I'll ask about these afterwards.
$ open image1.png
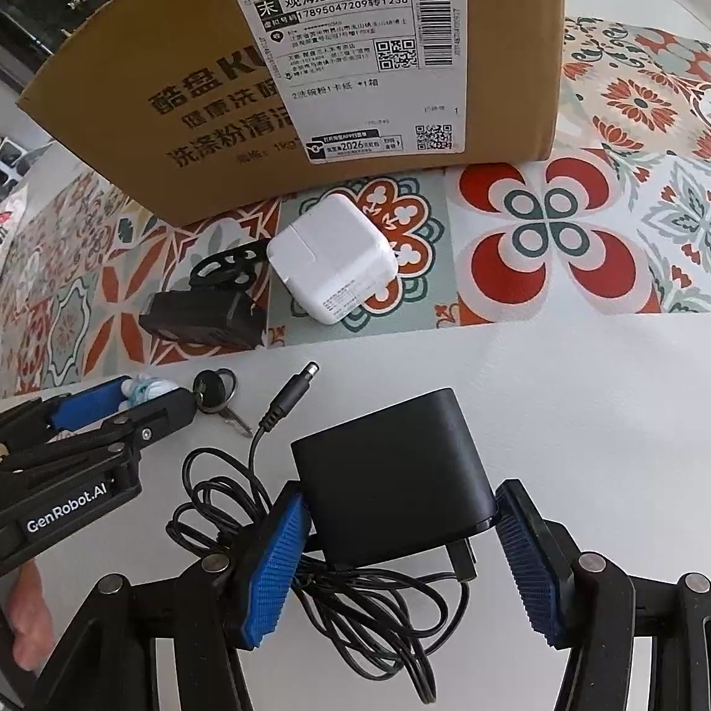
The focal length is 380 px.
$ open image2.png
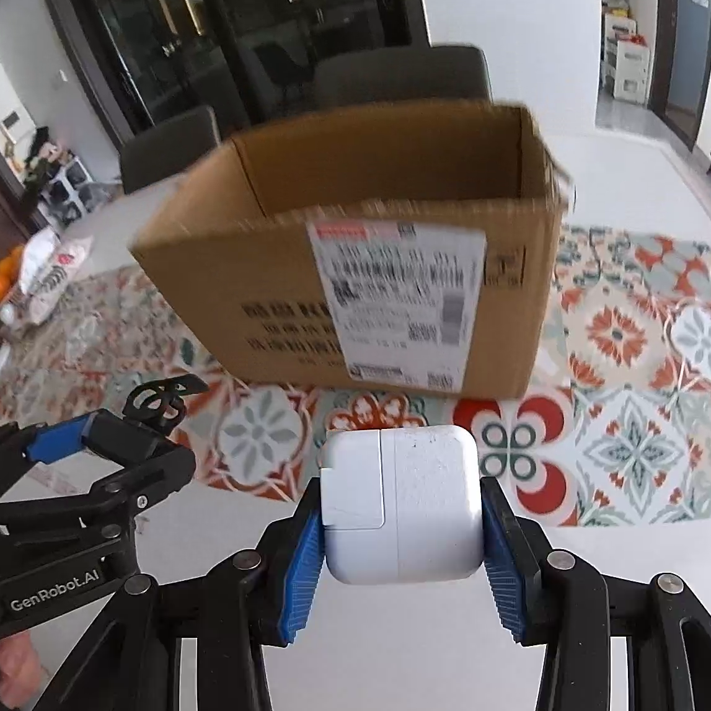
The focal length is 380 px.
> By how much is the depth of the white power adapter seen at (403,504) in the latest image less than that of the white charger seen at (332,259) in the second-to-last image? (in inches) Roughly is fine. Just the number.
2
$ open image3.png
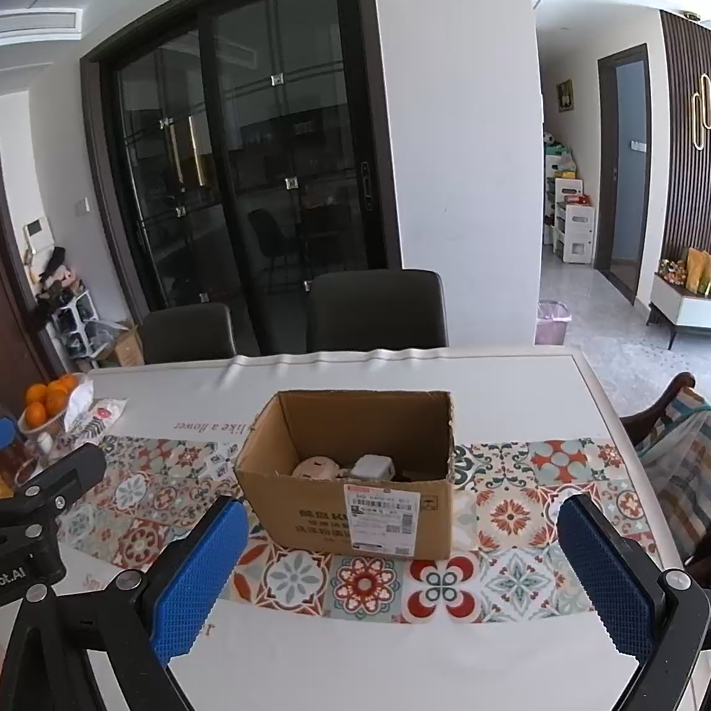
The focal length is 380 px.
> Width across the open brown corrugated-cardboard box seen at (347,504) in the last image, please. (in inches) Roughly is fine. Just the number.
8
